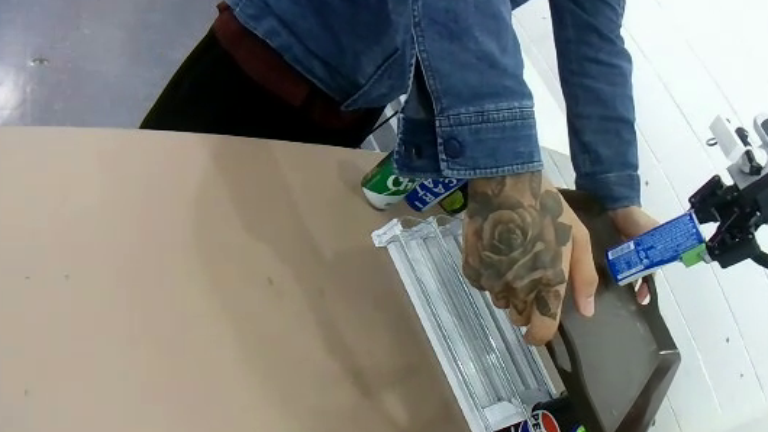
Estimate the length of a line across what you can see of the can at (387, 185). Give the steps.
Real size ≈ 5.4 cm
Edge pixels: (372, 168), (401, 200)
Apparent size = sqrt((401 - 372)^2 + (200 - 168)^2) = 43 px
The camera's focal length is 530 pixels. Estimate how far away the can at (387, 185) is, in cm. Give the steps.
Depth = focal length * real size / apparent size = 530 * 5.4 / 43 = 66.6 cm
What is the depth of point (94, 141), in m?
0.39
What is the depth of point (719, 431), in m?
1.81
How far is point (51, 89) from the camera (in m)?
1.29
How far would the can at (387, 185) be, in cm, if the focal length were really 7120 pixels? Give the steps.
Depth = focal length * real size / apparent size = 7120 * 5.4 / 43 = 894.1 cm
